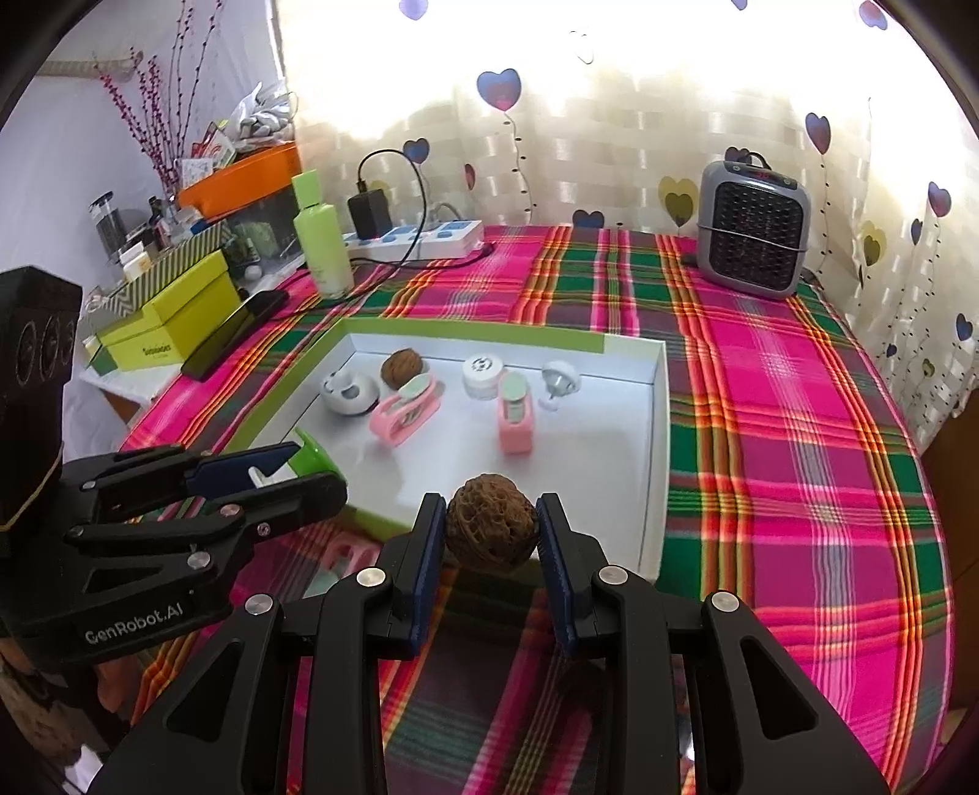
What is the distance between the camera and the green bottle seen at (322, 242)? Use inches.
about 13.9 in
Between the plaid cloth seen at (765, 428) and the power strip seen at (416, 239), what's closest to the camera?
the plaid cloth
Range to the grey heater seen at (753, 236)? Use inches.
about 10.2 in
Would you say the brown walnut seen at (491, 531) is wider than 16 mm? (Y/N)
Y
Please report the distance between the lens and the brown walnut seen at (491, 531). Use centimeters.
about 10.2 cm
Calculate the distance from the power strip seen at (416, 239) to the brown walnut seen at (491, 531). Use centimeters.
about 39.6 cm
